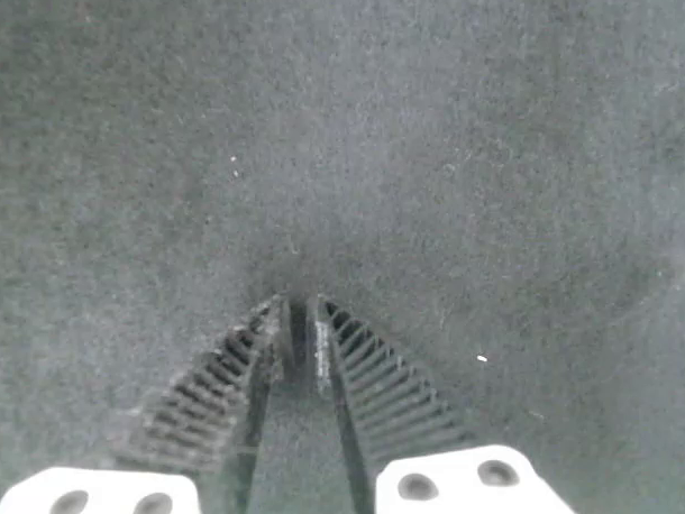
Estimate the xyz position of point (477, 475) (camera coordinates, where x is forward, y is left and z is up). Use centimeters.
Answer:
(7.5, -1.9, -3.1)

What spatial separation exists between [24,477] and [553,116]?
15.6 centimetres

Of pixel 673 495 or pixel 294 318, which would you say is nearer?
pixel 294 318

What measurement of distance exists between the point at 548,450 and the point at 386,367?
0.239 feet

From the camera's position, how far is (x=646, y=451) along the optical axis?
0.489 feet

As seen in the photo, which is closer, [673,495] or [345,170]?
[345,170]

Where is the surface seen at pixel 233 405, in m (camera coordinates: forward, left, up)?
(0.088, 0.019, -0.026)

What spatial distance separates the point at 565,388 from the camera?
0.467 ft

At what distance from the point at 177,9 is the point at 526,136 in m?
0.090

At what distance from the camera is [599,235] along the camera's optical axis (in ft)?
0.455

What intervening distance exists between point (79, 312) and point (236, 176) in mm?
48

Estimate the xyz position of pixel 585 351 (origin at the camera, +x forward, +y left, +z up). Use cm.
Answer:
(14.2, -6.6, -2.6)

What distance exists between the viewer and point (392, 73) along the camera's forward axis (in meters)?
0.124

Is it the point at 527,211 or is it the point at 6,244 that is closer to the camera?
the point at 6,244

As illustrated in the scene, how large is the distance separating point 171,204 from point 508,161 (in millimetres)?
85

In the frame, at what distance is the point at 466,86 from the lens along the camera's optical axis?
0.128 m

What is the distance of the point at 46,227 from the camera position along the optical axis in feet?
0.371

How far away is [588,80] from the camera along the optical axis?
0.437 feet

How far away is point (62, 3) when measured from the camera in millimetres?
109

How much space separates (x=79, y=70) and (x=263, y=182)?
47 mm

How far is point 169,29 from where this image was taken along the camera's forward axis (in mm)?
113
